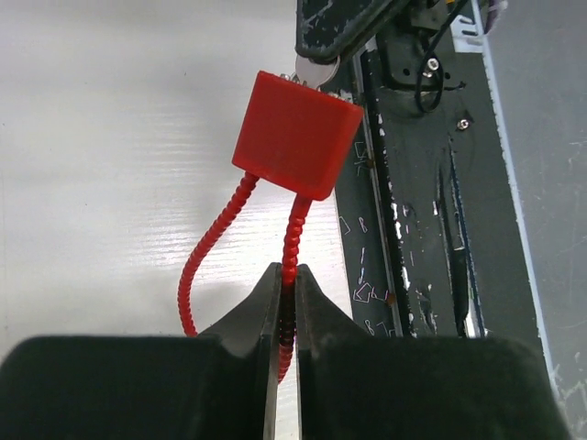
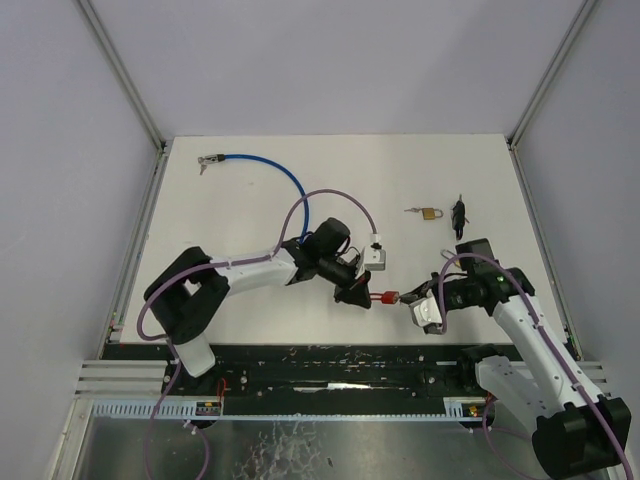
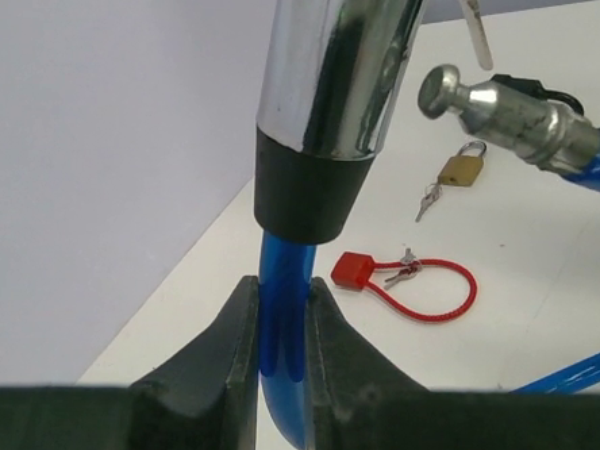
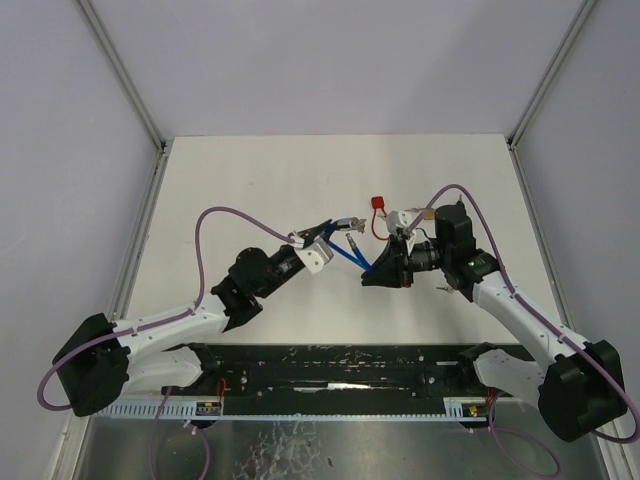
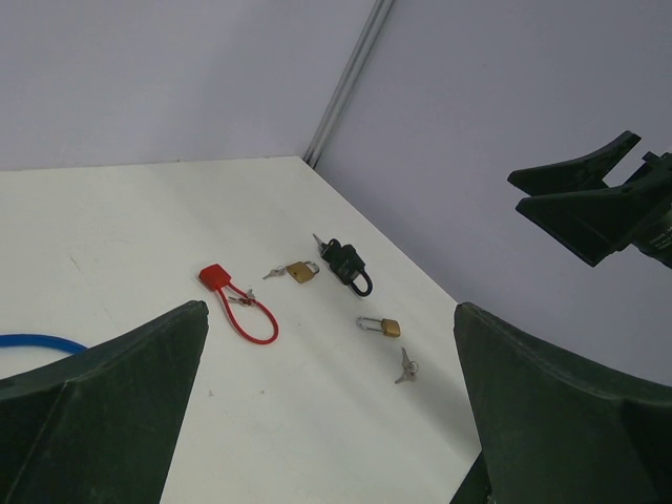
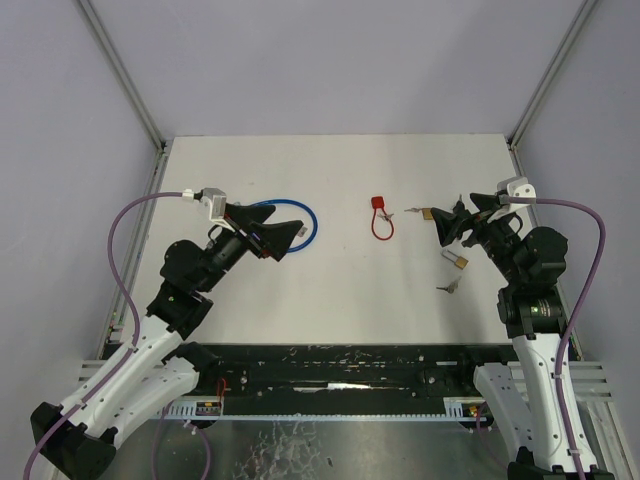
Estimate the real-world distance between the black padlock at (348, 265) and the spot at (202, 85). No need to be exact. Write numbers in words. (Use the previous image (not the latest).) Thirty-nine centimetres
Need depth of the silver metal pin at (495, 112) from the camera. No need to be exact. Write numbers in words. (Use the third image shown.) Nine centimetres
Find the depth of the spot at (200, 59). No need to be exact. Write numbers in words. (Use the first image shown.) Twenty-three centimetres
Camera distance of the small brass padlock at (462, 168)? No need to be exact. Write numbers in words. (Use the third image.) Fifty-two centimetres
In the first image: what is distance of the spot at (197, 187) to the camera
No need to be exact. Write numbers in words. Twenty-two centimetres
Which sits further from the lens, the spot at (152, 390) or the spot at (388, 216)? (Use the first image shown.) The spot at (388, 216)
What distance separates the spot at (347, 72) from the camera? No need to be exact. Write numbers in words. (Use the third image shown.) Nine centimetres
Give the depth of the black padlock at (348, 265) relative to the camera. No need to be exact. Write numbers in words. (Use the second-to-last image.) Sixty-nine centimetres
